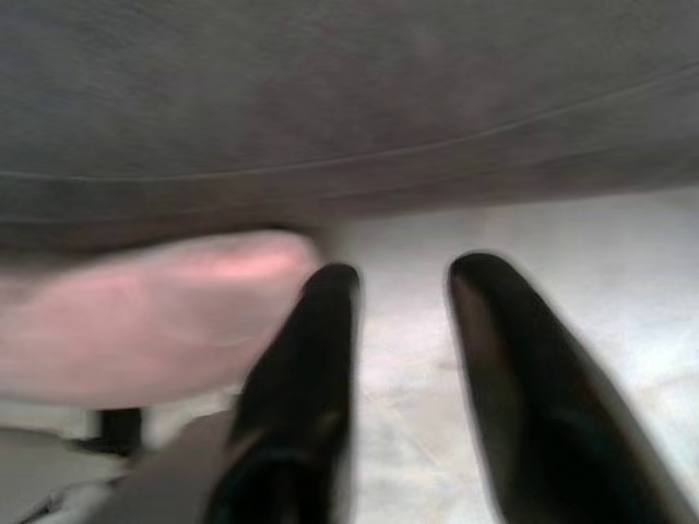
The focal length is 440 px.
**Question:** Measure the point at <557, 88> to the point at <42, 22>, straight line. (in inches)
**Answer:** 10.4 inches

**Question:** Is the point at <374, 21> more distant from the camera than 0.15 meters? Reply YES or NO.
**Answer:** YES

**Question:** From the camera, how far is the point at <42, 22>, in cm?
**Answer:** 21.6 centimeters

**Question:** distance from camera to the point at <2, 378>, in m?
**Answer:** 0.372 meters

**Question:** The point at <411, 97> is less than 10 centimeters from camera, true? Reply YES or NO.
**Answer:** NO

